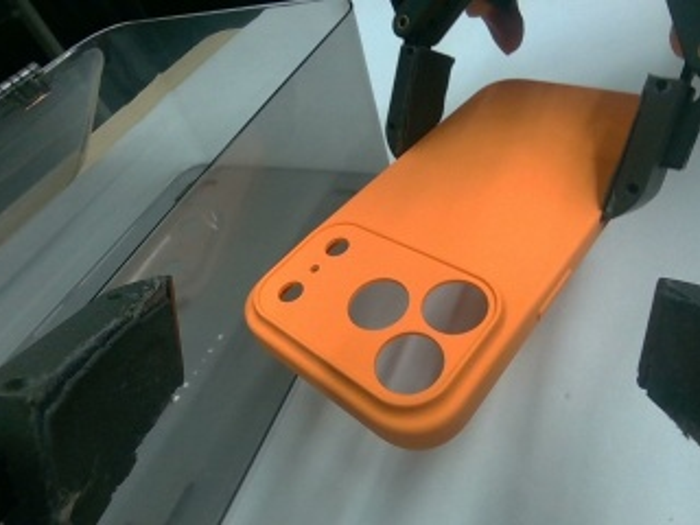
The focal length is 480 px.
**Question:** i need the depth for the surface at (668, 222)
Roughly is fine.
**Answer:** 0.20 m.

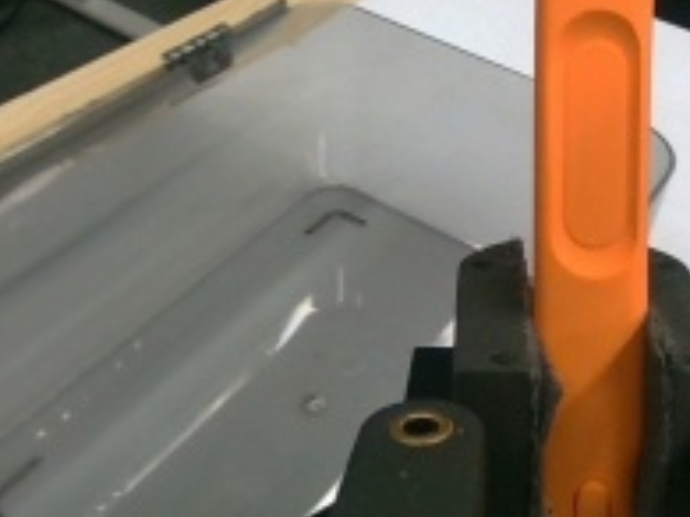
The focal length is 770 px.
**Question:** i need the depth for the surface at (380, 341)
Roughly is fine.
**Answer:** 0.33 m.

